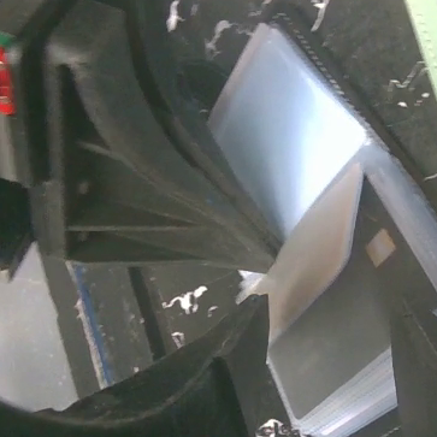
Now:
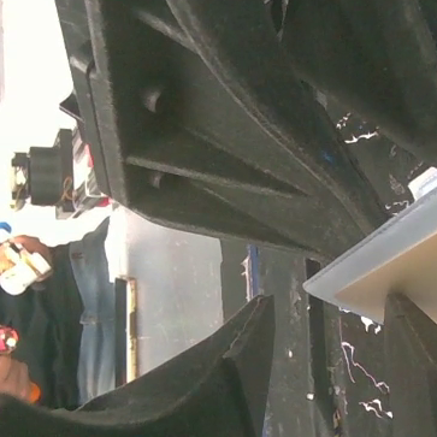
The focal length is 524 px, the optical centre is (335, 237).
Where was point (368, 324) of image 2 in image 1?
[188, 307]
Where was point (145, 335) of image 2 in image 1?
out of view
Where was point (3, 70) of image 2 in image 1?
out of view
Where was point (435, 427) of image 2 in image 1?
on the gripper
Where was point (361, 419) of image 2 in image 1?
hidden
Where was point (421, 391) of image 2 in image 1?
on the gripper
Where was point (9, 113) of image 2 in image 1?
out of view
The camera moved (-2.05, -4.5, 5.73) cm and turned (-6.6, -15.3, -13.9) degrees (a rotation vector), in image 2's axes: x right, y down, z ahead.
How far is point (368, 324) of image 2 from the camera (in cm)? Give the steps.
Match in image 1: (188, 307)
Lens distortion: small
Corrected for the turn = (188, 307) rotated by (6.6, 15.3, 13.9) degrees = (326, 226)
Parallax in y = 226 - 324 = -98 px
Pixels from centre = 226 - 237 = -11 px
Depth = (focal length × move down - pixels from centre × move ahead) / parallax = (524 × (-4.5) - (-11) × 5.73) / (-98) = (-2358 - (-63.03)) / (-98) = -2294.97 / (-98) = 23.4 cm
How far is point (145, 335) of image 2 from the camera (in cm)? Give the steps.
Match in image 1: out of view, so can't triangulate
Depth ≈ 60.1 cm
